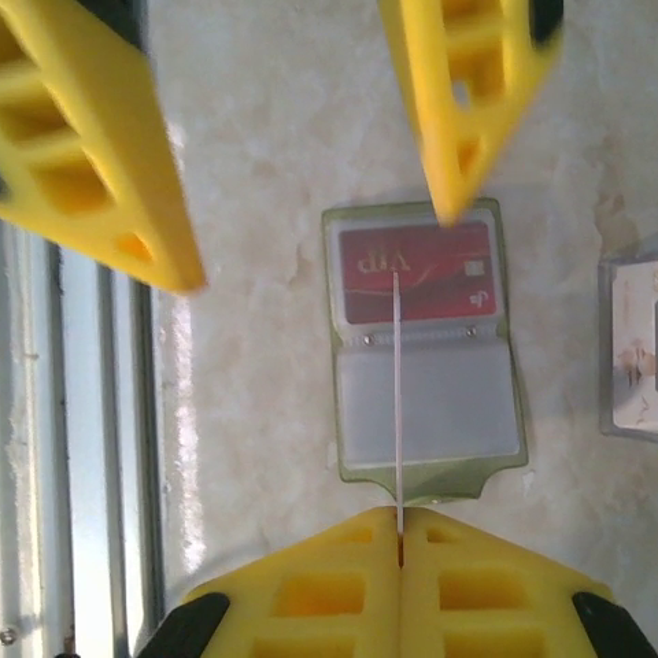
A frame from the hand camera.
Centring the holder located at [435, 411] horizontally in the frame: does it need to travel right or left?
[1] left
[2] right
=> 1
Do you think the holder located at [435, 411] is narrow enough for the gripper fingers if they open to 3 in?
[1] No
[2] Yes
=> 1
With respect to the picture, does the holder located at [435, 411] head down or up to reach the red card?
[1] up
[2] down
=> 1
